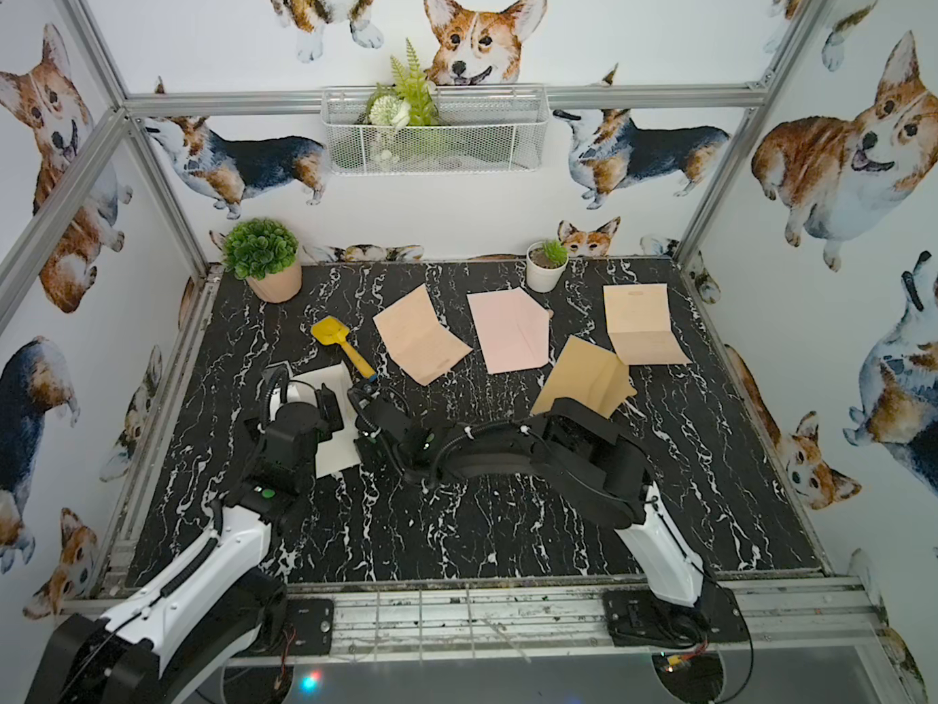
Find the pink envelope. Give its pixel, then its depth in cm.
(512, 330), 110.8 cm
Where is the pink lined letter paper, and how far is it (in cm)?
(409, 328), 106.6 cm
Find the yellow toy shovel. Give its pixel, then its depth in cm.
(330, 330), 108.5 cm
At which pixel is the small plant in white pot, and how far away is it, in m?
(546, 260), 1.124 m
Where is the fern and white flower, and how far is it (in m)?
(406, 103), 0.832 m
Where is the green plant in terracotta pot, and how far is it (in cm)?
(262, 253), 103.8 cm
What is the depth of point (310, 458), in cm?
66.6
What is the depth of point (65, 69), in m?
0.817
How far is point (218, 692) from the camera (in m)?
0.709
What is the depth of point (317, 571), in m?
0.809
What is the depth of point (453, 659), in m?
0.736
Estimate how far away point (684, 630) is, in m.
0.654
